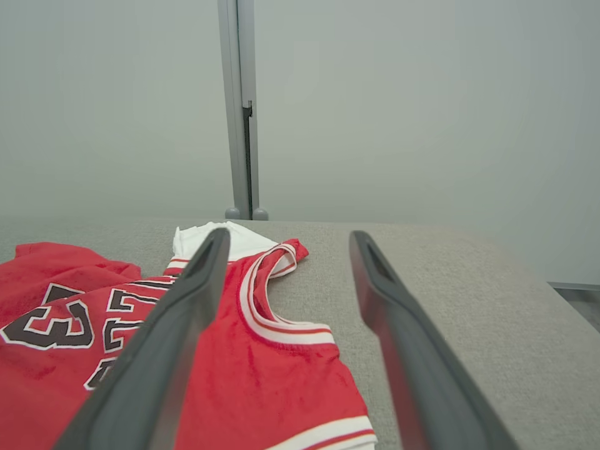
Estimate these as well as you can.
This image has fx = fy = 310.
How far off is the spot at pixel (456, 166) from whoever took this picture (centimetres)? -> 70.3 centimetres
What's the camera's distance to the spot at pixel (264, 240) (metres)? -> 0.416 metres
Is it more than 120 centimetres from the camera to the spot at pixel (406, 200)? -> no
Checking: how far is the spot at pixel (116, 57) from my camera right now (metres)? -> 0.602 metres
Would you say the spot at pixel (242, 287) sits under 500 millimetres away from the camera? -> yes
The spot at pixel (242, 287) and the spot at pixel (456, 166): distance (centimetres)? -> 60.8 centimetres
